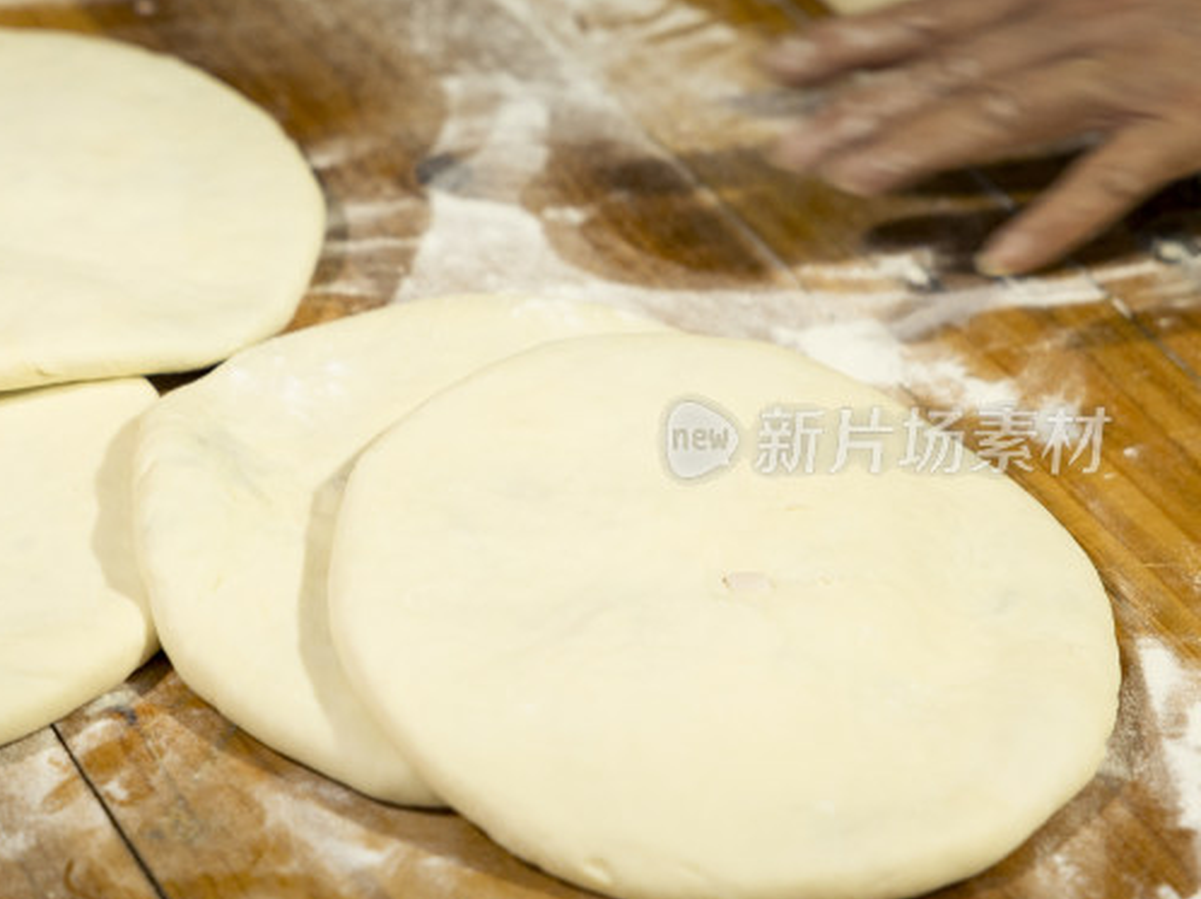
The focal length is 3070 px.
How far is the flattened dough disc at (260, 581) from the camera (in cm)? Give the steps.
Edge pixels: (591, 302), (370, 798)
Actual size ≈ 15.7 cm
Size in the image = √((591 - 370)² + (798 - 302)²) = 543 px
Depth = focal length × actual size / size in the image = 3070 × 15.7 / 543 = 88.8 cm
